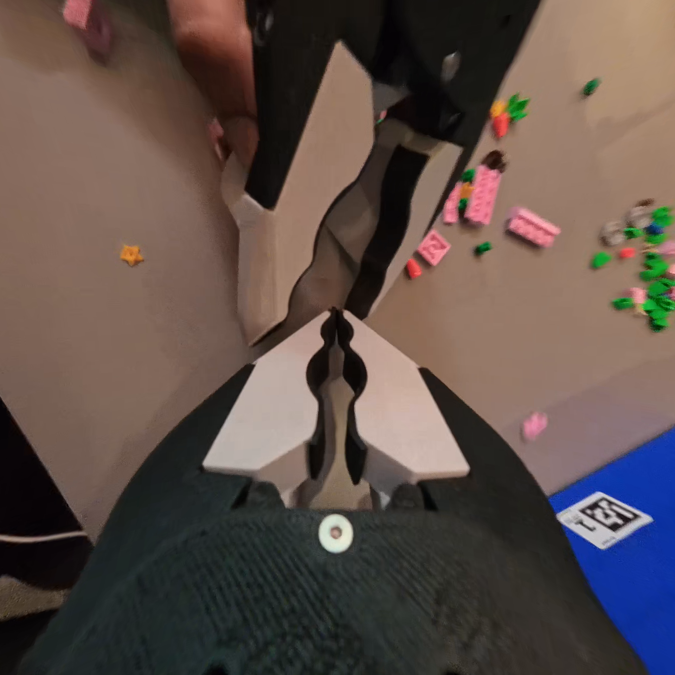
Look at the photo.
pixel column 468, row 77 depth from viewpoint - 0.091 m
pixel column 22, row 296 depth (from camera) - 0.138 m
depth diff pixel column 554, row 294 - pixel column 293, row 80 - 0.138 m
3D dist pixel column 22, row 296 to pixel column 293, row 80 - 0.166 m
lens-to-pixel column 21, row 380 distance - 0.140 m
